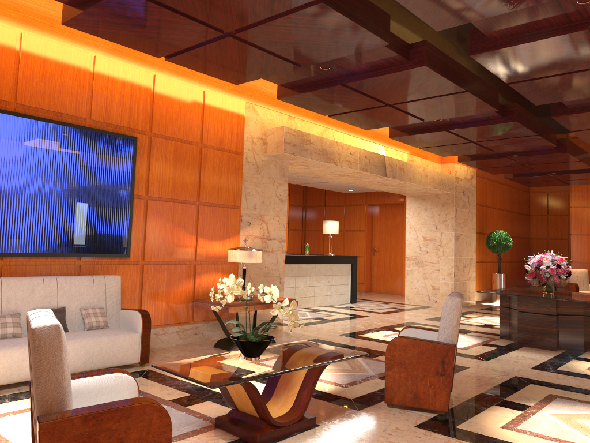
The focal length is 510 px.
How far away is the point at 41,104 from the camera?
17.7 feet

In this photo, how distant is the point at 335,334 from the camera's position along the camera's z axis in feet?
25.7

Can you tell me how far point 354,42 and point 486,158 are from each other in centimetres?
685

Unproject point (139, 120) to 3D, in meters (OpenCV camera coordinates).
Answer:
(-1.92, -0.99, 6.28)

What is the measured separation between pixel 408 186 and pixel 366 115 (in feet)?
13.9

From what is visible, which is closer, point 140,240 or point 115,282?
point 115,282

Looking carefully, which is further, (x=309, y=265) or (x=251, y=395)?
(x=309, y=265)

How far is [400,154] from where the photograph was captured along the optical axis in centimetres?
1118

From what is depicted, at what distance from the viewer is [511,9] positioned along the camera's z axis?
13.4ft

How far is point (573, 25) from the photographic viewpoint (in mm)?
4494

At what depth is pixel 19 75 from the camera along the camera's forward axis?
5254mm

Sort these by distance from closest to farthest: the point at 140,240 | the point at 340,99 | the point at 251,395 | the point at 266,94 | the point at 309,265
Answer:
the point at 251,395, the point at 140,240, the point at 340,99, the point at 266,94, the point at 309,265

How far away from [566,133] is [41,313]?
12.3 m

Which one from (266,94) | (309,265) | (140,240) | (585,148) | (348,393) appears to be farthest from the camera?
(585,148)

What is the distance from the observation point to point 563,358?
6633mm

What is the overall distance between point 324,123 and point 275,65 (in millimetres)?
3647

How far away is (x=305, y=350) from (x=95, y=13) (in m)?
3.38

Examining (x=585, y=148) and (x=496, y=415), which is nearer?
(x=496, y=415)

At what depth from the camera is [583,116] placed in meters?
7.18

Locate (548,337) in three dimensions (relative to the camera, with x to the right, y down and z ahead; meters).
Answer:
(3.57, 1.91, 7.18)

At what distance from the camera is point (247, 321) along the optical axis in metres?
7.60

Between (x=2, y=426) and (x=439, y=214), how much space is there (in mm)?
10691

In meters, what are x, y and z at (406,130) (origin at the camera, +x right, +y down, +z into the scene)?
(1.92, -1.21, 8.78)
